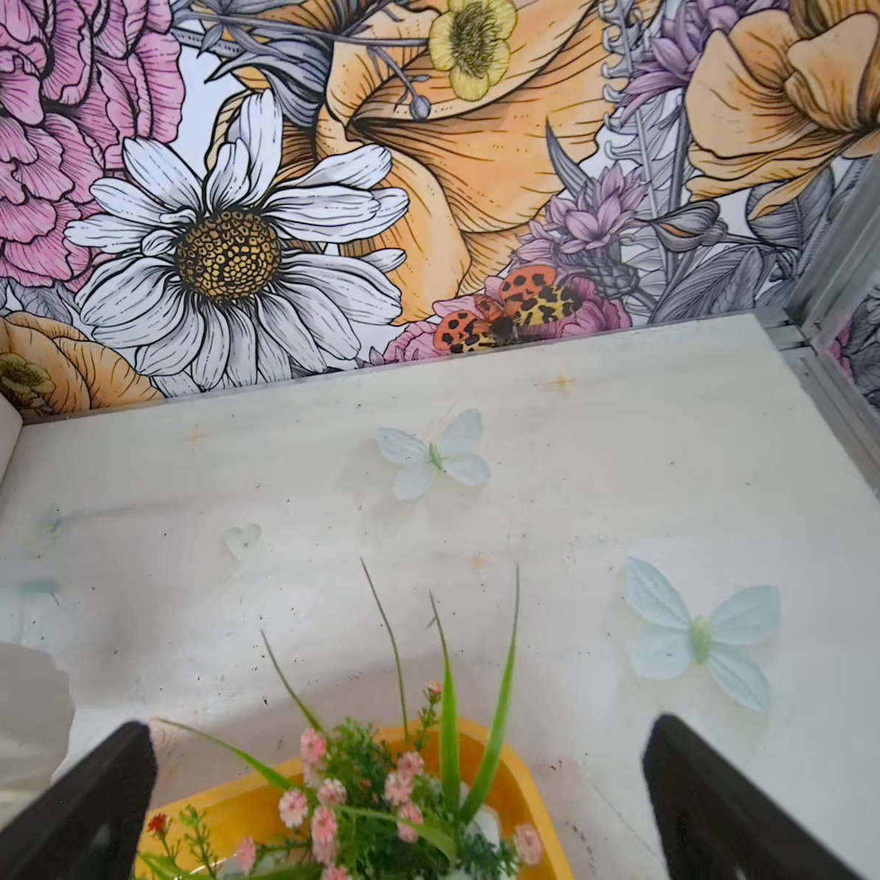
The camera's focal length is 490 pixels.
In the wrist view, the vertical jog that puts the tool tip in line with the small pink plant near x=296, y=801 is 0.09 metres down.
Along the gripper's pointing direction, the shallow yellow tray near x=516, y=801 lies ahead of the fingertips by 0.09 metres.
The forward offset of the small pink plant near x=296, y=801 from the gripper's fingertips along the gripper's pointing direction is 0.04 metres.
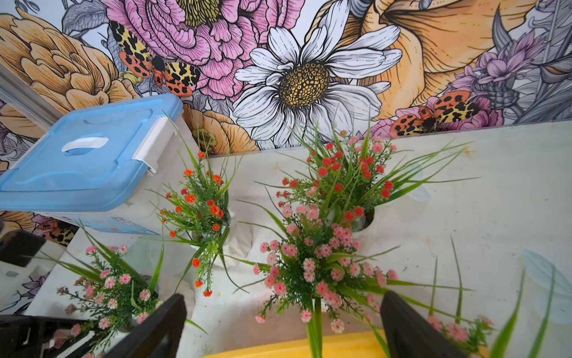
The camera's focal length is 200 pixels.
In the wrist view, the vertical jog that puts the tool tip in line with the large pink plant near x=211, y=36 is 0.15 metres up.
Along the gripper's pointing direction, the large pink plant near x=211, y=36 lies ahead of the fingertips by 0.35 metres.
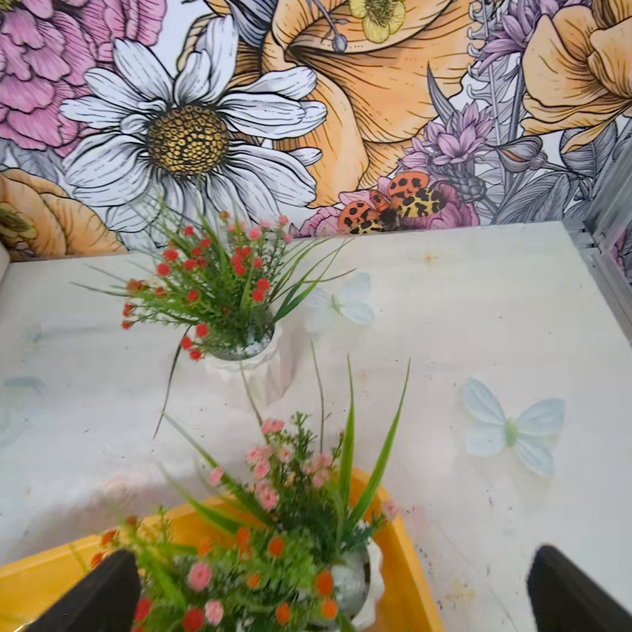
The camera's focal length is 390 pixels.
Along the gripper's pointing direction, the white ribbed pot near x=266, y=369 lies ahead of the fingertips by 0.27 metres.
